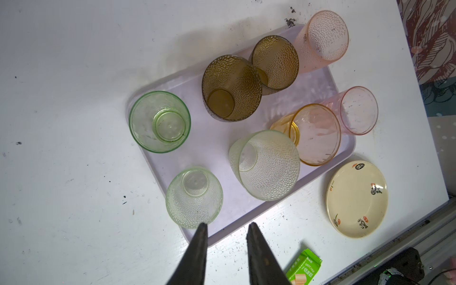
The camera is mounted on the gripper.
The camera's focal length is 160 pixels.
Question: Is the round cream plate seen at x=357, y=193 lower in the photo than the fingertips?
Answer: Nope.

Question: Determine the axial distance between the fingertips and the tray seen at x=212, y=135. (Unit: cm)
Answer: 20.2 centimeters more.

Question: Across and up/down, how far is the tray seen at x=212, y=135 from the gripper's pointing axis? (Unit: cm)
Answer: It's 2.3 centimeters left and 3.9 centimeters down.

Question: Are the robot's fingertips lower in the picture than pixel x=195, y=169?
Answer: Yep.

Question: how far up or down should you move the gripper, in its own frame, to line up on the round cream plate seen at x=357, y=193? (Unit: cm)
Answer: The gripper should go 16.8 centimeters down.

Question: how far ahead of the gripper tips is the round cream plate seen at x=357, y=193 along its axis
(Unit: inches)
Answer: Looks like 7.7 inches.

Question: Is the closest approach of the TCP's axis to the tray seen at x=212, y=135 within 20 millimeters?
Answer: nope

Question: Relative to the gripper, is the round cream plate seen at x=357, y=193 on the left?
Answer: nope

